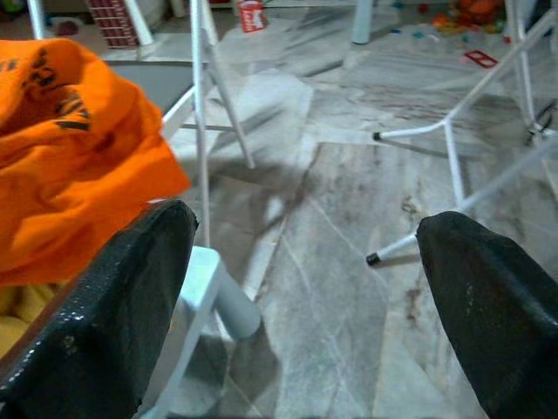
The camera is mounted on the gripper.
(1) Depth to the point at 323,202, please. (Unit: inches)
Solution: 41.1 inches
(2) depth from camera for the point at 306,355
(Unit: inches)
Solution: 30.2 inches
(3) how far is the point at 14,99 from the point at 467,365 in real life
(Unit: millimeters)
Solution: 286 millimeters
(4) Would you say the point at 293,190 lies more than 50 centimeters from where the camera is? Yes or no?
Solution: yes
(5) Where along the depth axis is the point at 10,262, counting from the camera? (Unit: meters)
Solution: 0.202 meters
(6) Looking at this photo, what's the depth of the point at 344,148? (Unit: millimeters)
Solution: 1186 millimeters
